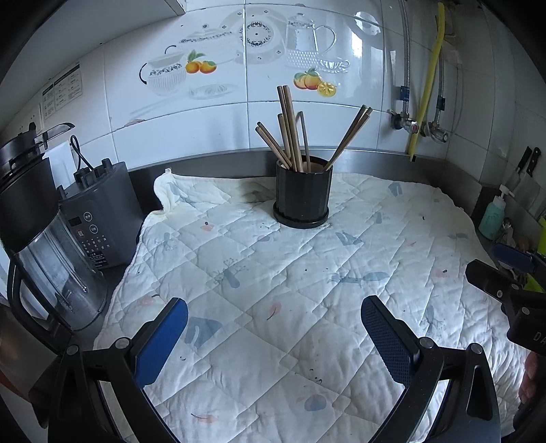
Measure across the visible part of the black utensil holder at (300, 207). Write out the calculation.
Physical size: about 9.6 cm
Edge pixels: (275, 190), (328, 194)
Apparent size = sqrt((328 - 275)^2 + (194 - 190)^2) = 53 px
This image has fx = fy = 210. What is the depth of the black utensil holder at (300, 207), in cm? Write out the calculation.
Distance from the camera = focal length * physical size / apparent size = 210 * 9.6 / 53 = 38.0 cm
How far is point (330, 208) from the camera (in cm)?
44.6
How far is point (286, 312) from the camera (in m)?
0.250
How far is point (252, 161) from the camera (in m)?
0.431
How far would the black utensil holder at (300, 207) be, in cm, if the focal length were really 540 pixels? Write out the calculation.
Distance from the camera = focal length * physical size / apparent size = 540 * 9.6 / 53 = 97.8 cm
